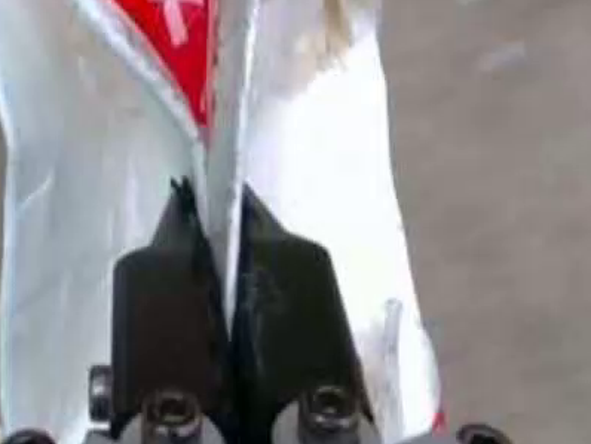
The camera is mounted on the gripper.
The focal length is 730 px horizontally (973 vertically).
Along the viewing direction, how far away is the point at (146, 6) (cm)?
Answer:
13.6 cm or so.
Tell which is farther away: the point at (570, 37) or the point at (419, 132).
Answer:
The more distant is the point at (570, 37).
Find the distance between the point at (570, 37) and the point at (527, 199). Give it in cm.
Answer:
Estimated: 8.3 cm.
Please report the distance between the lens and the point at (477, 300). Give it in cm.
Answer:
Looks like 32.7 cm.
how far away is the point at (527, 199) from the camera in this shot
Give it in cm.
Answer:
It's about 35.5 cm away.
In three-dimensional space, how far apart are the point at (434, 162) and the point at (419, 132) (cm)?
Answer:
That's roughly 1.2 cm.
